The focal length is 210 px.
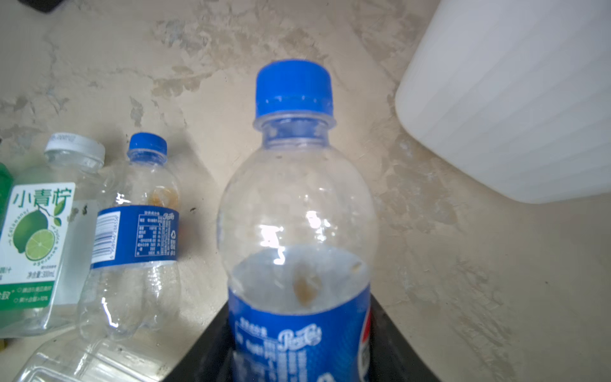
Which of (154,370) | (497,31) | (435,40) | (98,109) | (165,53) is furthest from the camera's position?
(165,53)

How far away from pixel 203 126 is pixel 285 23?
17.7cm

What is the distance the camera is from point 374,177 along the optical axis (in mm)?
235

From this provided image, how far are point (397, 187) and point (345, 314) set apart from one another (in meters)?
0.194

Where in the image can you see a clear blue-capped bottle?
(298, 215)

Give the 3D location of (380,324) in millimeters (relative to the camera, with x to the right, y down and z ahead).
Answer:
(27, 45, 75)

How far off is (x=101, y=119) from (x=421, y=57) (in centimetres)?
34.4

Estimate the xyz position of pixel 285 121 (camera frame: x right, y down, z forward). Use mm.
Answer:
(-6, -22, 77)

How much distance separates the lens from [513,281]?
0.209m

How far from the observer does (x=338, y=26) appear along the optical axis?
29.4cm

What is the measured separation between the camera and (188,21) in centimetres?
29.3

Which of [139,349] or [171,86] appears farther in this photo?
[171,86]

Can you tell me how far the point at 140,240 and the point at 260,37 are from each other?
265 mm

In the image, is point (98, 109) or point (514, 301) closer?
point (514, 301)

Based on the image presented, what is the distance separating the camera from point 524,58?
0.410 ft

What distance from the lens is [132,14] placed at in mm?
295

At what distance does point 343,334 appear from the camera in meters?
0.063

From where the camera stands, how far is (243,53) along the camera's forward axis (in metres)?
0.279
